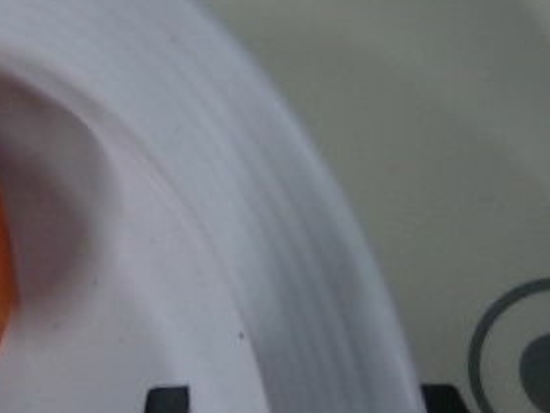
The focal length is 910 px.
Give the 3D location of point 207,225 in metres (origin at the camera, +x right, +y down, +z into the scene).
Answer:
(-0.010, 0.003, 0.131)

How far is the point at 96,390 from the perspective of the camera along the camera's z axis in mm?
215

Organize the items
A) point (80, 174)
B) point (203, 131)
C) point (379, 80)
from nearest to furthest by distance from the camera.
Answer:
point (203, 131)
point (379, 80)
point (80, 174)

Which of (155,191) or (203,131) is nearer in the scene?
(203,131)

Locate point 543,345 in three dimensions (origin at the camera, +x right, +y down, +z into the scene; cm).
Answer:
(4.9, 2.5, 17.1)

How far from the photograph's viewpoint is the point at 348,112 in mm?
181

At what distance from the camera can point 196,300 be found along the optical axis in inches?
7.69

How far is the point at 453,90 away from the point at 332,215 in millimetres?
60

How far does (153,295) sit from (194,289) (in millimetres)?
12

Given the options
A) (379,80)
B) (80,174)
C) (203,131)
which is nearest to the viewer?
(203,131)

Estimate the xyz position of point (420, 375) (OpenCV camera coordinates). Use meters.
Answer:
(0.028, 0.033, 0.183)

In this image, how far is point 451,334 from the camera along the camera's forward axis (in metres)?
0.179

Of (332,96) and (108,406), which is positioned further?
(108,406)

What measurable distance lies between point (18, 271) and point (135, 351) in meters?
0.035

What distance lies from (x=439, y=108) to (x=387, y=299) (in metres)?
0.061

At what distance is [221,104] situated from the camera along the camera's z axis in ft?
0.411

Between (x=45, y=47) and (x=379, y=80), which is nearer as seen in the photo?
(x=45, y=47)

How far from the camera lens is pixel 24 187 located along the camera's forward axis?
0.677 ft

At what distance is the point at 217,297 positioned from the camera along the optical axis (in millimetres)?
191

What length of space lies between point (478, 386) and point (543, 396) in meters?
0.012

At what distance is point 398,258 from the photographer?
18.2 cm

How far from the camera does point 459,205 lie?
174 mm
